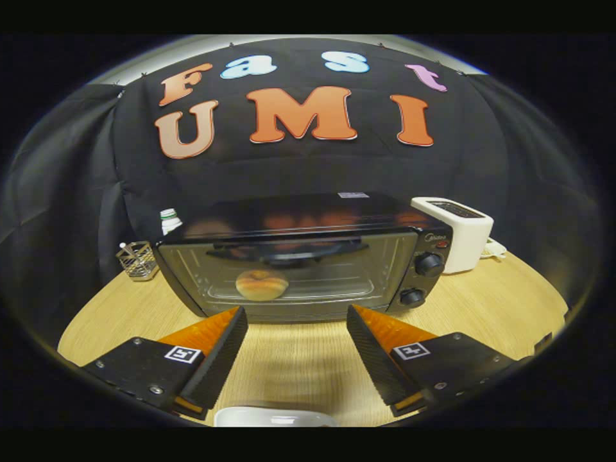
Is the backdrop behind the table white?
No, the backdrop is black.
How far into the scene is the white toaster located at column 460, row 231, counting from the camera (cm)? A rough figure will do. Leave out the unit.
37
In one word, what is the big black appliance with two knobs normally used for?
Cooking
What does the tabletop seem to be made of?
It seems to be made of light-coloured wood.
Need depth of the small bottle located at column 169, row 222 from the camera. [cm] A rough figure will do. Leave out the unit.
40
